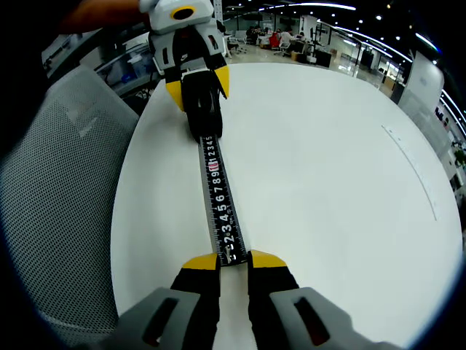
The tape measure width? Answer: about 0.025 m
Say the depth of the tape measure. Answer: about 0.131 m
